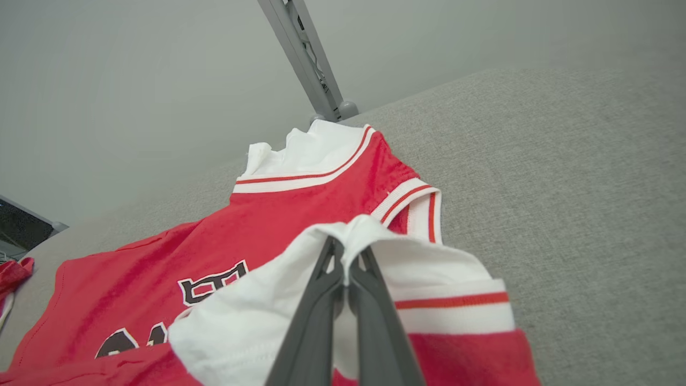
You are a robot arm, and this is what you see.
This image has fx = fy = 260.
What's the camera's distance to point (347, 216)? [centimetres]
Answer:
About 19 cm.
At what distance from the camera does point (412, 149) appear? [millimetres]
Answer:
About 234 mm.
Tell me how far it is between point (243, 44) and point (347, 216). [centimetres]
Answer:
About 47 cm.
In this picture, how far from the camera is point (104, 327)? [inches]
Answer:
About 9 in.
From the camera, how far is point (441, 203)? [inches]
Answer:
About 7 in.
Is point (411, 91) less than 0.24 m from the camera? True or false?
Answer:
False.
